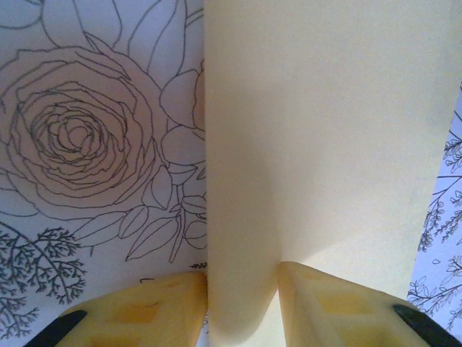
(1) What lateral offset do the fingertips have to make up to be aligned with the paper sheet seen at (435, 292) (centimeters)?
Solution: 9.9 centimeters right to line up with the paper sheet seen at (435, 292).
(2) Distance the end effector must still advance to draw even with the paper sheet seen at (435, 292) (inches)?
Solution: Still 1.2 inches.
